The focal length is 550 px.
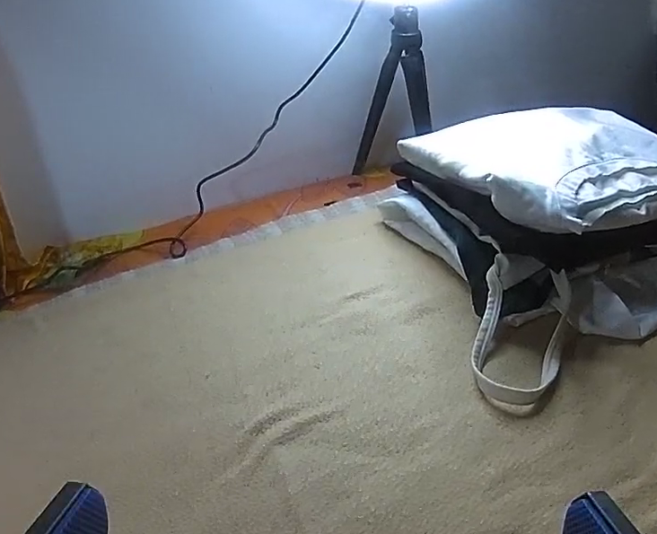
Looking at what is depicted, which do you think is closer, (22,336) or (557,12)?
(22,336)

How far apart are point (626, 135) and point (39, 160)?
57.2cm

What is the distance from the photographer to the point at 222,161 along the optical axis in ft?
1.917

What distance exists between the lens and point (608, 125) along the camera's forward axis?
18.67 inches

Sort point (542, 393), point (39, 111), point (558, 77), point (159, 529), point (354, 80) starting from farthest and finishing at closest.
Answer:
point (558, 77) → point (354, 80) → point (39, 111) → point (542, 393) → point (159, 529)

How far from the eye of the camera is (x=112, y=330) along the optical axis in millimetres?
425

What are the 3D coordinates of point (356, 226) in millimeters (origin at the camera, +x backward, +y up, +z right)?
(-529, 39, 27)

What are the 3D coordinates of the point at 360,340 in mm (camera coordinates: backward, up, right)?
(-389, -52, 23)

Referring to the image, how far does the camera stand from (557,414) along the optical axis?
31.3 centimetres

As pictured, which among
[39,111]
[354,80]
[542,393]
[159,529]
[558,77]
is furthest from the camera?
[558,77]

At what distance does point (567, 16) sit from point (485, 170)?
0.461m

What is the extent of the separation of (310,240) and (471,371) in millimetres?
214

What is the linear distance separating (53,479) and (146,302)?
0.188 m

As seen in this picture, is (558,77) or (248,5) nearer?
(248,5)

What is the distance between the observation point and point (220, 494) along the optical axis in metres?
0.282

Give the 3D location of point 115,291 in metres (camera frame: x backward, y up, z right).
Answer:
(-0.473, -0.019, -0.193)

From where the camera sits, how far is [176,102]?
0.534 meters

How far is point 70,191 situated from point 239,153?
0.612 feet

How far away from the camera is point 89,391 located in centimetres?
36.5

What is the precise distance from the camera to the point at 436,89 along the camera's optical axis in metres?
0.650

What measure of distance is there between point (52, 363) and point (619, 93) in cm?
86.7

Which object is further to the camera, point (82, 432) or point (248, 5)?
point (248, 5)

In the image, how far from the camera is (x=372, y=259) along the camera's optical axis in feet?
1.558
